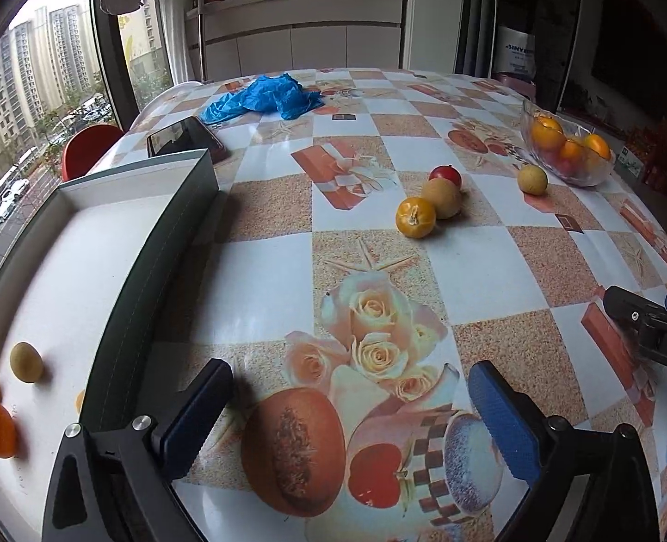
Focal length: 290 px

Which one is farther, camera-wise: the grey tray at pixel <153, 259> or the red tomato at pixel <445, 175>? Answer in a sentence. It would be the red tomato.
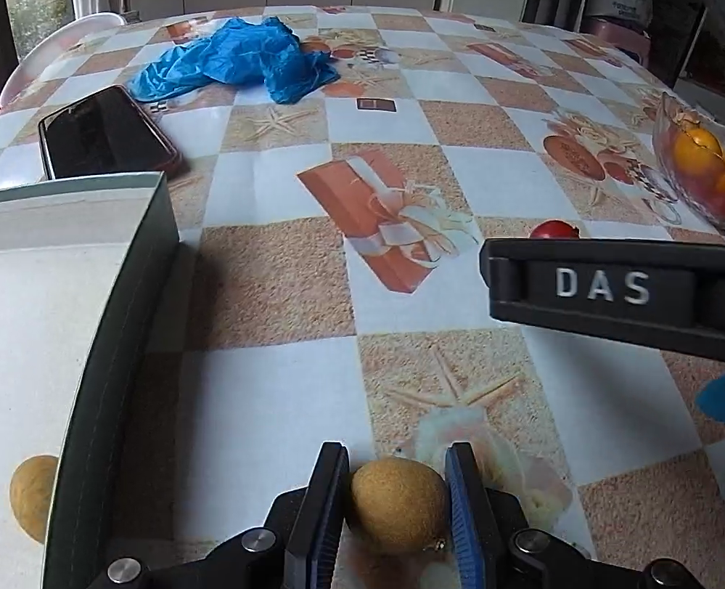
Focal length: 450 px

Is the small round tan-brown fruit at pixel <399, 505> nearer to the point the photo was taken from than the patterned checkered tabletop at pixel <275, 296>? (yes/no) yes
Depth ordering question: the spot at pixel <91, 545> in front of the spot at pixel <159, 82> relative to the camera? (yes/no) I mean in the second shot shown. yes
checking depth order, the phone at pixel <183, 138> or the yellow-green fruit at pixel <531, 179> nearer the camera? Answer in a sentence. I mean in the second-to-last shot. Pretty sure it's the yellow-green fruit.
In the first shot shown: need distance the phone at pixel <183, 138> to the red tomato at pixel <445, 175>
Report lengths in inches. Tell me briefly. About 10.8 in apart.
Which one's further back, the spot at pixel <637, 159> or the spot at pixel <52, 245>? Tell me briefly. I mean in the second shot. The spot at pixel <637, 159>, I'd say.
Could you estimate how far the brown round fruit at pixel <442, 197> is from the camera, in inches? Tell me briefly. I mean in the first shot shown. About 6.0 in from the camera.
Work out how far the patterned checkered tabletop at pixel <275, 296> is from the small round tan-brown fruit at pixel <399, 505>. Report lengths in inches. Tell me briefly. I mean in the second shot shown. Looks like 3.9 in.
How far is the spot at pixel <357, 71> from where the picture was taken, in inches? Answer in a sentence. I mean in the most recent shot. I'd estimate 12.8 in.
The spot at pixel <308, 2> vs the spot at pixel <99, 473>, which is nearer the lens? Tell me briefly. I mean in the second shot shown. the spot at pixel <99, 473>
